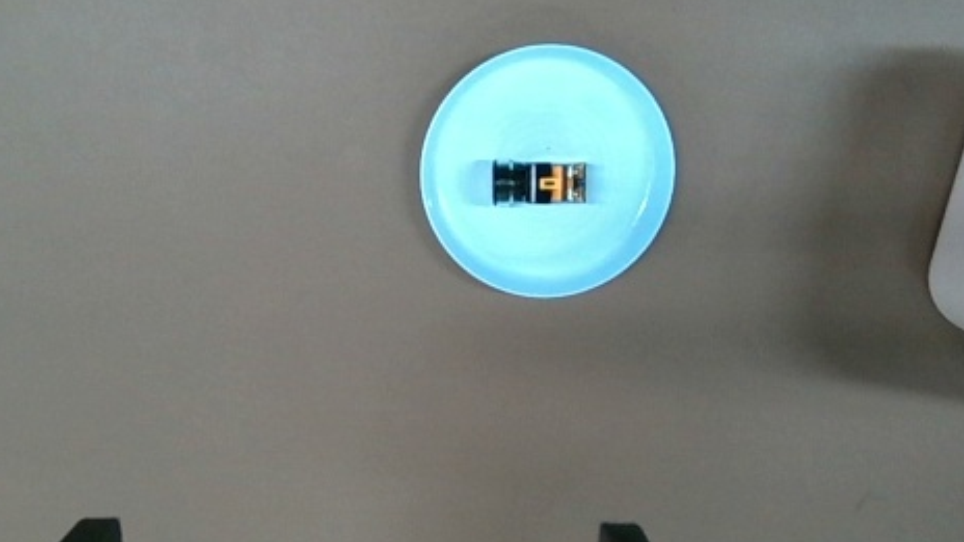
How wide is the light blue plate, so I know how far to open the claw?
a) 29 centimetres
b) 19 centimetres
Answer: b
